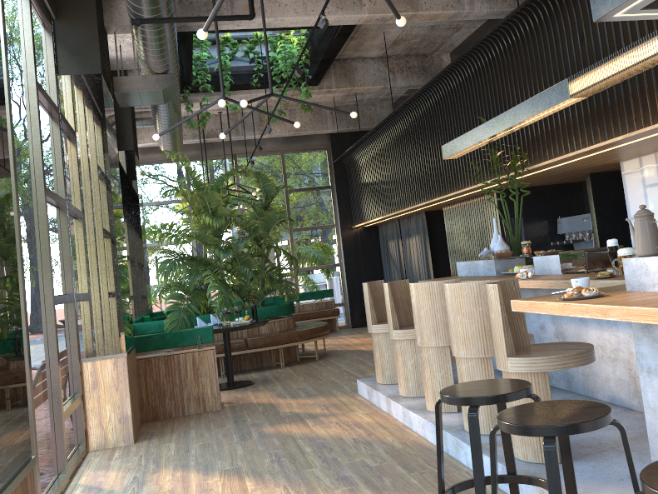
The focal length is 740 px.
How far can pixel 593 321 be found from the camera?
207 inches

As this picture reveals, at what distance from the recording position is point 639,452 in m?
3.96

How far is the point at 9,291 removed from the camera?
259 cm

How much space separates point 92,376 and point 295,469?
2.35 meters

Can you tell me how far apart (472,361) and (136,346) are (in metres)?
4.03

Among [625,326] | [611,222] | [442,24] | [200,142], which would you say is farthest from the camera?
[200,142]

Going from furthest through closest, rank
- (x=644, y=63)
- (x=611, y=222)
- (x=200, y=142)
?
(x=200, y=142) > (x=611, y=222) > (x=644, y=63)

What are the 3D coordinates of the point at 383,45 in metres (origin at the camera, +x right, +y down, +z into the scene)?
(0.79, -2.97, 10.72)

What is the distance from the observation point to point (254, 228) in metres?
11.5

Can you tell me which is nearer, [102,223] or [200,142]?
[102,223]

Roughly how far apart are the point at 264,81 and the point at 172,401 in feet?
14.3

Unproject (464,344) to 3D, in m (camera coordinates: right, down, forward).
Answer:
(0.87, 0.62, 4.77)

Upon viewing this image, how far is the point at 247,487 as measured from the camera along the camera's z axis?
189 inches

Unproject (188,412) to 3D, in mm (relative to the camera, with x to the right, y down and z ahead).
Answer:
(-1409, 1660, 7645)

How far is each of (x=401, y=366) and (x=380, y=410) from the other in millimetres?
546

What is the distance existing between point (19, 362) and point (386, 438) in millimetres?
3467

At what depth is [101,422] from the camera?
21.4ft

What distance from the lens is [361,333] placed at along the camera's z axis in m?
13.8

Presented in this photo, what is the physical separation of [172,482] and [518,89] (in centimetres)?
479

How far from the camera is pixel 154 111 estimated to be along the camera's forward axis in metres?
9.58

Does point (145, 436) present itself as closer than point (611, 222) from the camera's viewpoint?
Yes

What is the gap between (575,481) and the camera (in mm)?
2941

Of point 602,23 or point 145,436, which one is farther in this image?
point 145,436
